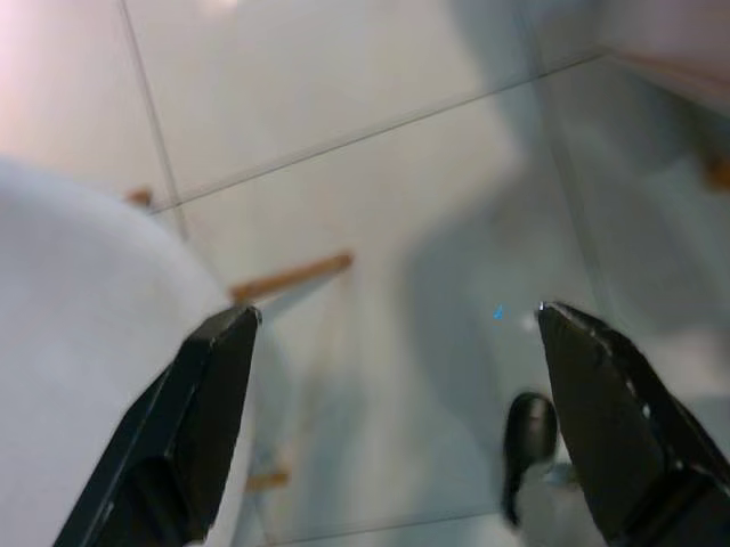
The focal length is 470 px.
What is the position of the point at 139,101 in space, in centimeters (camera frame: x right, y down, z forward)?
(-39.3, -29.3, 79.8)

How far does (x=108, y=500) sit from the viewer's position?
6.3 centimetres

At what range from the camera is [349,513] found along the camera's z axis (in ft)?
2.644

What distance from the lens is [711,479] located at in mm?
63

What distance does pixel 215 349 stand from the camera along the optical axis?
8.3cm

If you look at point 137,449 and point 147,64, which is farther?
point 147,64

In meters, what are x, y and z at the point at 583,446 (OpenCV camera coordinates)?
(0.041, 0.033, 0.088)

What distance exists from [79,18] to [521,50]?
75.9 centimetres

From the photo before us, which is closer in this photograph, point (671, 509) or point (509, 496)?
point (671, 509)

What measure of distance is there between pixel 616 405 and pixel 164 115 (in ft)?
2.820

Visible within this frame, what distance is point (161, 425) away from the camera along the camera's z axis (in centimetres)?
6.9

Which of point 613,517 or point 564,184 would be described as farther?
point 564,184

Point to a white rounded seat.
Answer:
(80, 375)

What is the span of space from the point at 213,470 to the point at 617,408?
0.070 meters

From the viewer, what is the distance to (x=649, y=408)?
0.238 feet

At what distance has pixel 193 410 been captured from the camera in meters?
0.073

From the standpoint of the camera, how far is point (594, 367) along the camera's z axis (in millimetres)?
86
